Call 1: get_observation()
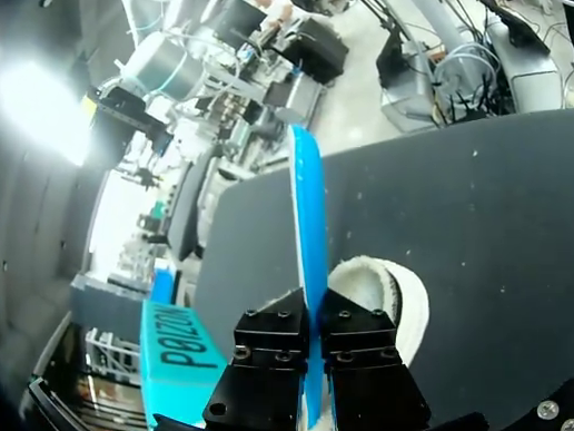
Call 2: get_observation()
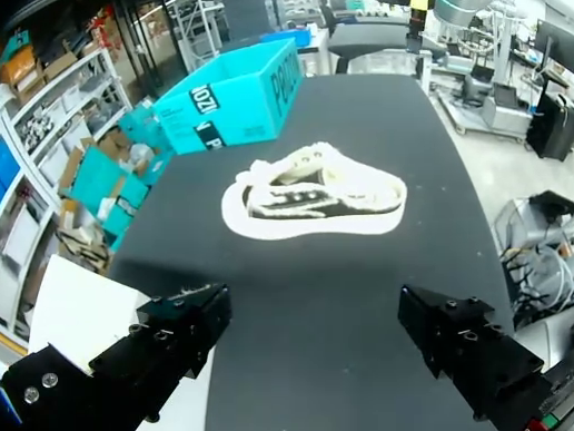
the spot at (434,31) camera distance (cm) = 267
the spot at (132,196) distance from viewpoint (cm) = 113
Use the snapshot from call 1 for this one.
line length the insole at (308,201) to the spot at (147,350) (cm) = 41
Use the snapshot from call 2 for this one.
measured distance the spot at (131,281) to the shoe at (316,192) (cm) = 36
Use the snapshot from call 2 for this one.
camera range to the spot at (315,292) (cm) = 27
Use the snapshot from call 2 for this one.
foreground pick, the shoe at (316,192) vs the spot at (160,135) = shoe at (316,192)
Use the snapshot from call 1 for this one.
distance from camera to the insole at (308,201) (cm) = 9
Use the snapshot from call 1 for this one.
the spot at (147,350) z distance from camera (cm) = 31
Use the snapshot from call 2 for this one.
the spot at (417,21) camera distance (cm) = 24
